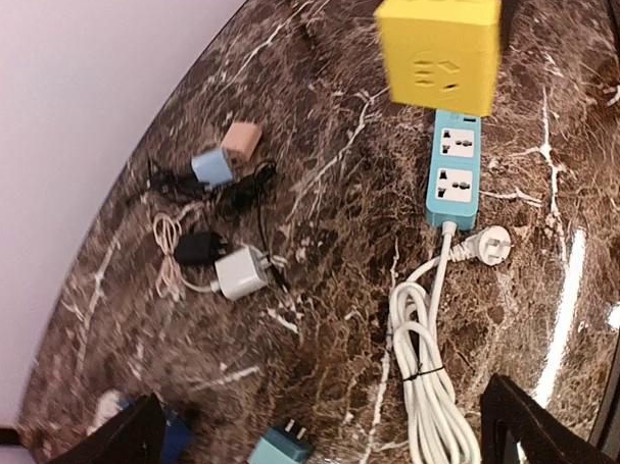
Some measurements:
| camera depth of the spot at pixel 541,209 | 0.295 metres. |
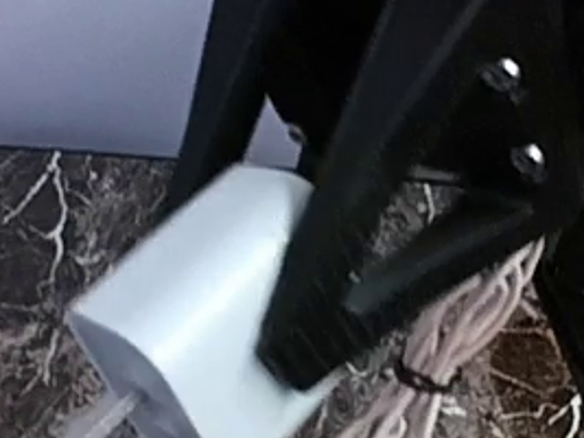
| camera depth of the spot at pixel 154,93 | 0.717 metres. |
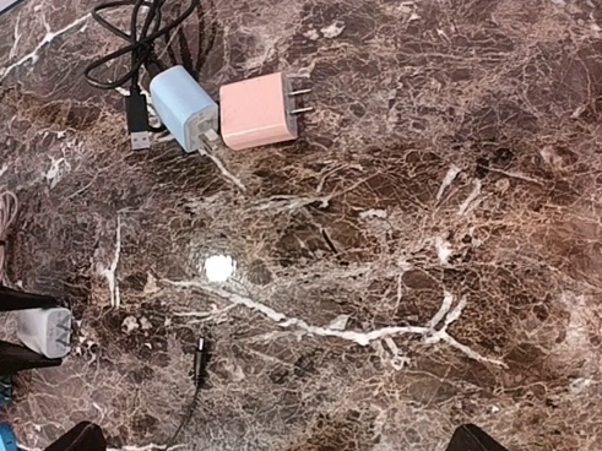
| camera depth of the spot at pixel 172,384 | 0.274 metres. |
